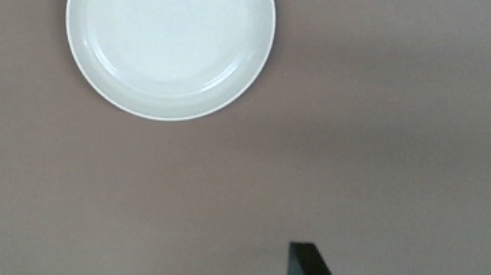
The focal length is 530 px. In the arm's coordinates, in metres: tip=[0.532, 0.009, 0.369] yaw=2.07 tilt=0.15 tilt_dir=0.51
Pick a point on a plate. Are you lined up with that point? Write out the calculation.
Plate: at (171, 3)
Going straight down, the gripper lands at: (157, 25)
Gap right in the image ~ 0.013 m
Gap up in the image ~ 0.022 m
Image right, in the arm's axes = (cos(yaw), sin(yaw)) = (cos(2.07), sin(2.07)) = (-0.479, 0.878)
Image up, in the arm's axes = (-sin(yaw), cos(yaw)) = (-0.878, -0.479)
Move = gap right * image right + gap up * image up = 0.013 * (-0.479, 0.878) + 0.022 * (-0.878, -0.479) = (-0.026, 0.001) m
Target = tip + move = (0.532, 0.009) + (-0.026, 0.001) = (0.506, 0.010) m
Length of the move = sqrt((-0.026)**2 + 0.001**2) = 0.026 m
Lined up (within 0.02 m)? 0.026 >= 0.02, so no
